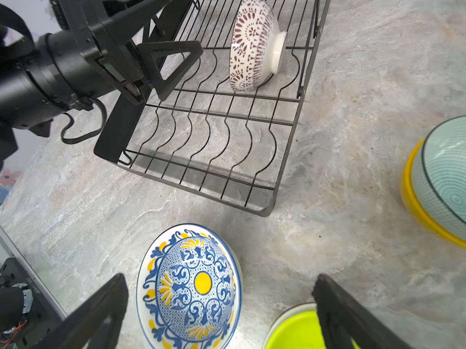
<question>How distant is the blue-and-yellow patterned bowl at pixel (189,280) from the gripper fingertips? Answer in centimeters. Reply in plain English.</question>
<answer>17.9 centimetres, roughly.</answer>
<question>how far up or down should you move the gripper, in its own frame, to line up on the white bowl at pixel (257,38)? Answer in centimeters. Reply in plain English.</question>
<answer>Offset is 11.8 centimetres up.</answer>
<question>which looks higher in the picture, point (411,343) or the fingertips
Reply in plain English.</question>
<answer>In the picture, the fingertips appear higher than point (411,343).</answer>
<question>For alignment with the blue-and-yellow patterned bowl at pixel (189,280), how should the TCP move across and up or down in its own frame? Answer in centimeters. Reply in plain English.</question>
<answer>It's 4.4 centimetres left and 13.9 centimetres down in the gripper's frame.</answer>
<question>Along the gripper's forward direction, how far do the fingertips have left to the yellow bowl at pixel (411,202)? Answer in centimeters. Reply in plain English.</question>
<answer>Close to 9.8 centimetres.</answer>
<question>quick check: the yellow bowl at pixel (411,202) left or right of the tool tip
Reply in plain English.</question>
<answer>Pretty sure it's right.</answer>
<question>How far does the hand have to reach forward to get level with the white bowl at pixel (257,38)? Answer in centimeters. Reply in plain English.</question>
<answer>It's 23.9 centimetres.</answer>
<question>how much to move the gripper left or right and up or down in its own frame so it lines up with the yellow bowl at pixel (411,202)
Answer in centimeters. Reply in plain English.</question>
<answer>In gripper coordinates, pointing the fingers straight at the yellow bowl at pixel (411,202) calls for a shift of 18.1 centimetres right and 2.2 centimetres down.</answer>
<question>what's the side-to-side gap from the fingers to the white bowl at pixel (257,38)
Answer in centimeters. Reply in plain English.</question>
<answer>Should be 4.3 centimetres right.</answer>
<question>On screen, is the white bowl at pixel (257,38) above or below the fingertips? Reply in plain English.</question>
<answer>In the picture, the white bowl at pixel (257,38) is above the fingertips.</answer>
